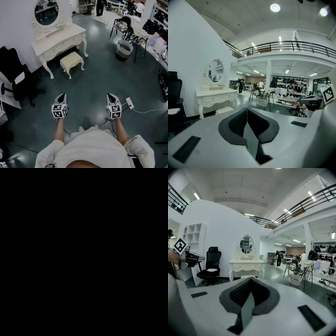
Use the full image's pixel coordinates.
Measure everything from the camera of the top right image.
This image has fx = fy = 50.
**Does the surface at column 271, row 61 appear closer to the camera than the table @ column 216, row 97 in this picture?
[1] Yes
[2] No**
2

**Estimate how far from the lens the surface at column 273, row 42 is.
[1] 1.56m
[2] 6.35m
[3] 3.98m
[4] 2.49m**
4

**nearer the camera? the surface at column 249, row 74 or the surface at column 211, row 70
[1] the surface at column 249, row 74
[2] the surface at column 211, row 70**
2

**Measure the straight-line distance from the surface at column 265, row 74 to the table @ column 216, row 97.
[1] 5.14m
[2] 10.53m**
1

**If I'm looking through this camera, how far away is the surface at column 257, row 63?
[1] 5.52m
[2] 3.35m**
2

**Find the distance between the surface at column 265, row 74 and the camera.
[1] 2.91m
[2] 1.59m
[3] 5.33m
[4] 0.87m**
3

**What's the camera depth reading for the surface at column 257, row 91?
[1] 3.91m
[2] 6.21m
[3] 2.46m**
3

